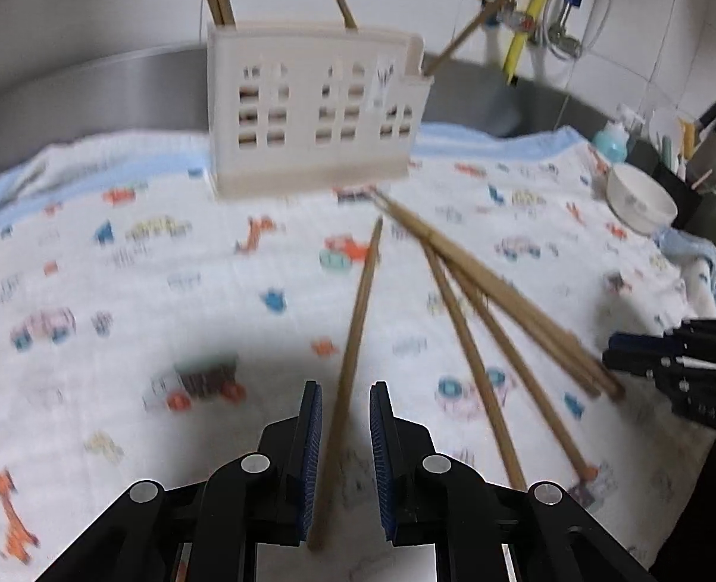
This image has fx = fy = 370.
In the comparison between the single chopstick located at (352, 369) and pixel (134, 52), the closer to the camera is the single chopstick located at (352, 369).
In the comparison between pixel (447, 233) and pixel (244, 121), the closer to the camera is pixel (244, 121).
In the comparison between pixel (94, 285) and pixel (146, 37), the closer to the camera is pixel (94, 285).
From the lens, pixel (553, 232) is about 34.9cm away.
